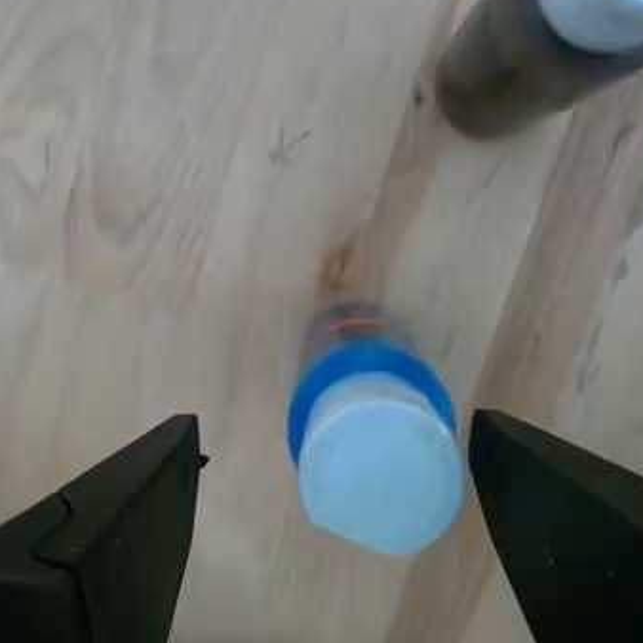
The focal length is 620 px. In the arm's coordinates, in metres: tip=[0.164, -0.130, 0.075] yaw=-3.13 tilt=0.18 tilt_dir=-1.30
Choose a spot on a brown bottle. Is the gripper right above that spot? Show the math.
Brown bottle: pixel (554, 52)
Spot straight below the gripper: (330, 431)
Offset right in the picture ≈ 0.038 m
Offset up in the picture ≈ 0.067 m
Picture right, in the arm's axes = (cos(yaw), sin(yaw)) = (cos(-3.13), sin(-3.13)) = (-1.000, -0.012)
Picture up, in the arm's axes = (-sin(yaw), cos(yaw)) = (0.012, -1.000)
Move = offset right × picture right + offset up × picture up = 0.038 × (-1.000, -0.012) + 0.067 × (0.012, -1.000) = (-0.037, -0.067) m
New position = tip + move = (0.164, -0.130) + (-0.037, -0.067) = (0.127, -0.197) m
Distance to move = √((-0.037)² + (-0.067)²) = 0.077 m
Lined up (within 0.02 m)? 0.077 ≥ 0.02, so no
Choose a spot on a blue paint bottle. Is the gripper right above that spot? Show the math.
Blue paint bottle: pixel (373, 449)
Spot straight below the gripper: (330, 431)
Offset right in the picture ≈ 0.005 m
Offset up in the picture ≈ 0.003 m
Picture right, in the arm's axes = (cos(yaw), sin(yaw)) = (cos(-3.13), sin(-3.13)) = (-1.000, -0.012)
Picture up, in the arm's axes = (-sin(yaw), cos(yaw)) = (0.012, -1.000)
Move = offset right × picture right + offset up × picture up = 0.005 × (-1.000, -0.012) + 0.003 × (0.012, -1.000) = (-0.005, -0.003) m
New position = tip + move = (0.164, -0.130) + (-0.005, -0.003) = (0.159, -0.133) m
Distance to move = √((-0.005)² + (-0.003)²) = 0.006 m
Lined up (within 0.02 m)? 0.006 < 0.02, so yes
